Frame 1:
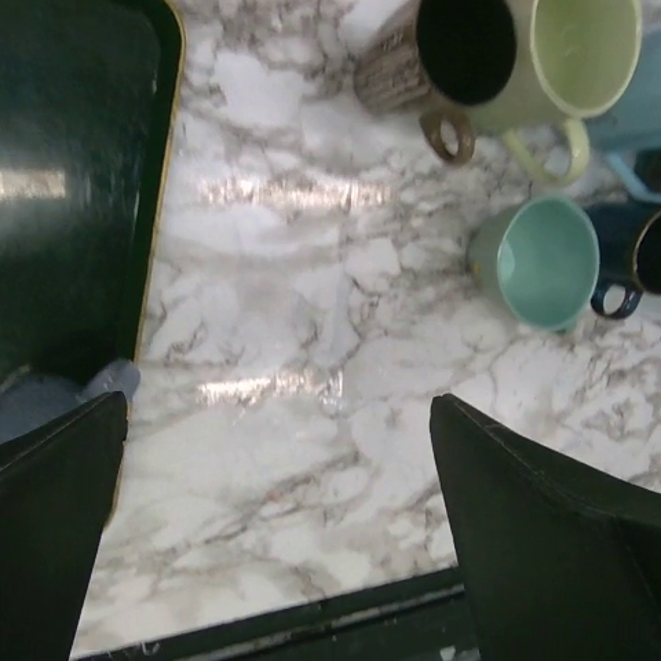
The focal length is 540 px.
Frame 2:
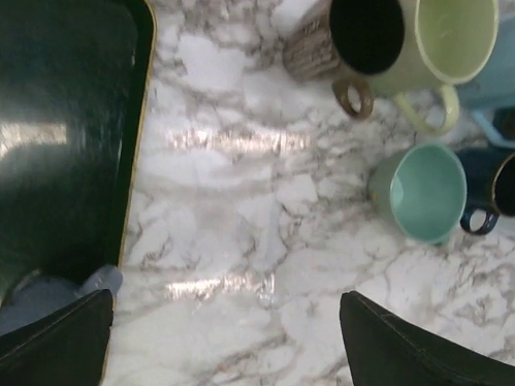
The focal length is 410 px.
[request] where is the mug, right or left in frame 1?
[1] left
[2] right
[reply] [2] right
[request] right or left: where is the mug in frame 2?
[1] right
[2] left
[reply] [1] right
